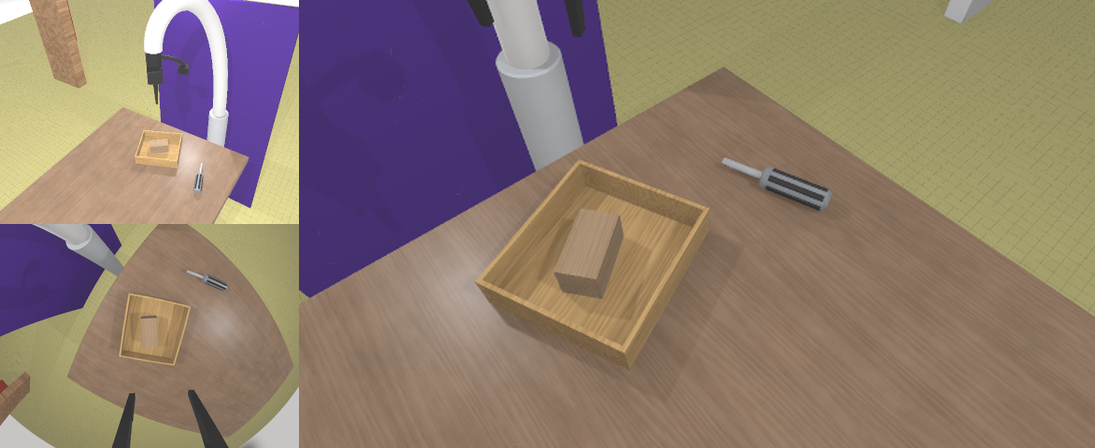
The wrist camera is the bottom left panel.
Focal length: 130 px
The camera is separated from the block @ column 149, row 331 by 0.34 meters.
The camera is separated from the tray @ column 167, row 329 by 0.38 meters.
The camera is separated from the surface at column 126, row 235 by 0.95 meters.
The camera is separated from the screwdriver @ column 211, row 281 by 0.32 meters.
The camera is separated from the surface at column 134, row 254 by 0.32 meters.
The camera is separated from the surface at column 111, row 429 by 1.69 meters.
